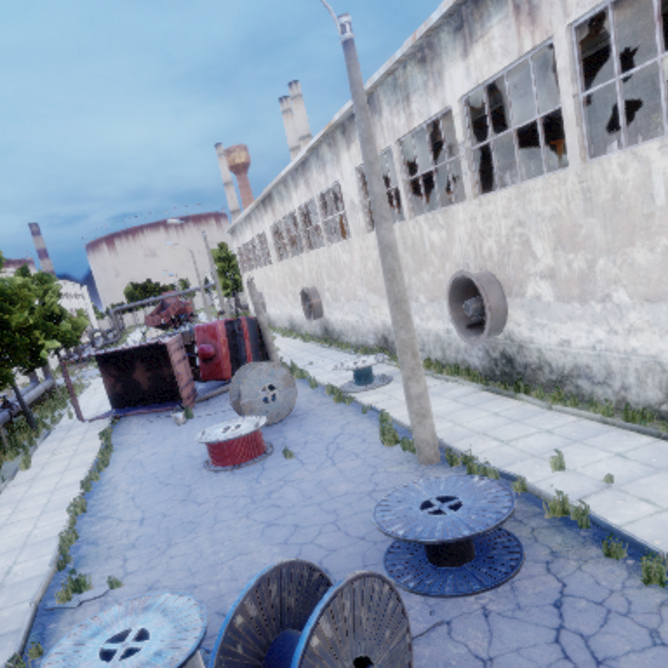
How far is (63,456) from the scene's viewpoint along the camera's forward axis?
65.6 ft

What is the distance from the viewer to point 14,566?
1111 cm

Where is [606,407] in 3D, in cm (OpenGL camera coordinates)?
(589, -170, -1265)

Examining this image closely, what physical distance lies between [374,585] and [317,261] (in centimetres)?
2765

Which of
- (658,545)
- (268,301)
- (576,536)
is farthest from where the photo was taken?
(268,301)

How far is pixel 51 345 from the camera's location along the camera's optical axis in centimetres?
2637

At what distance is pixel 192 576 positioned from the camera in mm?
9240

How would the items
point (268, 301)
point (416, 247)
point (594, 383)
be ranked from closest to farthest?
point (594, 383) < point (416, 247) < point (268, 301)

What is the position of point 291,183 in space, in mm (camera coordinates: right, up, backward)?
(-2605, 8423, -32992)

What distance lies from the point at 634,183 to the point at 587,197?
1201 mm

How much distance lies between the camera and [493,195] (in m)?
15.6

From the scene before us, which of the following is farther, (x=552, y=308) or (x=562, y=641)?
(x=552, y=308)

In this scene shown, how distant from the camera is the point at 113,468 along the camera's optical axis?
666 inches

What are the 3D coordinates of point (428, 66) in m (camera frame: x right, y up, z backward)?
(2.57, 7.43, -17.07)

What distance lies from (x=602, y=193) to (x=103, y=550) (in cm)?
1268

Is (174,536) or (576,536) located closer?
(576,536)

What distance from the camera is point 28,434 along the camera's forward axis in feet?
80.1

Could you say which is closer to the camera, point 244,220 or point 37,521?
point 37,521

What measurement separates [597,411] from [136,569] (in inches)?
404

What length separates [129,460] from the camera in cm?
1756

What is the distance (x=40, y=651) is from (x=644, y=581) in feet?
28.0

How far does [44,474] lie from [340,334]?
17.4 meters

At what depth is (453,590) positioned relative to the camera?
24.5 feet
